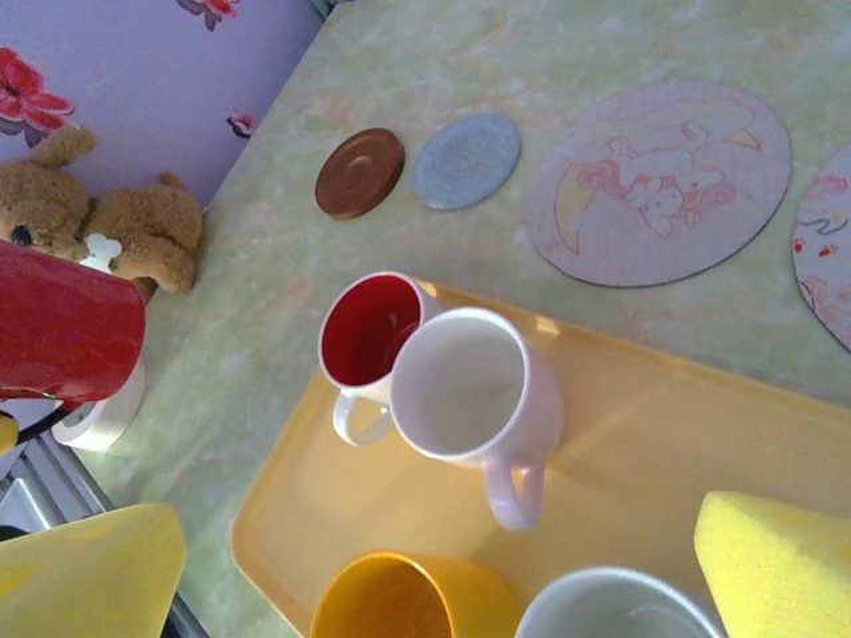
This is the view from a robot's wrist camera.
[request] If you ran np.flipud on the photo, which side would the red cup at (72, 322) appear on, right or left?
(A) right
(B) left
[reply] B
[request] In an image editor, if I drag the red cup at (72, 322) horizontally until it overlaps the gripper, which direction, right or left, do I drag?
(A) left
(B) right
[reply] B
